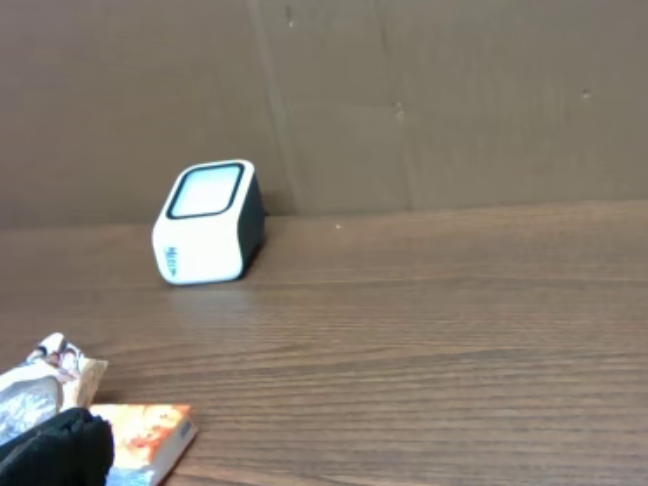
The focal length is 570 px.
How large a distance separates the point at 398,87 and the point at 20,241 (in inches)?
22.50

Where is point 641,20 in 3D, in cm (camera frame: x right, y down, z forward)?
(29.1, -20.5, 47.9)

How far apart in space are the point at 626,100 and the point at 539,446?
371mm

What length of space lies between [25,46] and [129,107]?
15.3 centimetres

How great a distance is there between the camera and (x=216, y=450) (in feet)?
1.220

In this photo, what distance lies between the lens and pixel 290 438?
366mm

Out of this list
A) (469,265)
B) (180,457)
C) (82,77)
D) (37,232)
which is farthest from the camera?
(37,232)

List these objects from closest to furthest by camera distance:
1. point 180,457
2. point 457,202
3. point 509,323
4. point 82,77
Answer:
point 180,457, point 509,323, point 457,202, point 82,77

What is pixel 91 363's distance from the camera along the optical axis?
44.6 cm

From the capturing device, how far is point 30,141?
2.719ft

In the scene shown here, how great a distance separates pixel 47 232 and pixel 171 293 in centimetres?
36.0

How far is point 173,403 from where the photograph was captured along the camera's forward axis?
42.7cm

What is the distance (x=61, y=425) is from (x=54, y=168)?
82.5 cm

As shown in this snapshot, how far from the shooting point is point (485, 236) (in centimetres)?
55.4

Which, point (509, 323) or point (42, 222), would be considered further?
point (42, 222)

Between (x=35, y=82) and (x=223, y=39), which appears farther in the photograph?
(x=35, y=82)

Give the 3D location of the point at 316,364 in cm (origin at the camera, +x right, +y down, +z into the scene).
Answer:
(-0.4, 9.1, 42.7)

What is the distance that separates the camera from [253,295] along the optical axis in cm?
54.8

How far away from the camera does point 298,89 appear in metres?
0.638

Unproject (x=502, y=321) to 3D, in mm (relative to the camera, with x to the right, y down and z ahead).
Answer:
(138, 60, 422)

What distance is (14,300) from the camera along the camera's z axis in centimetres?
65.6

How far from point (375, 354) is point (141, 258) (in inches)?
14.56
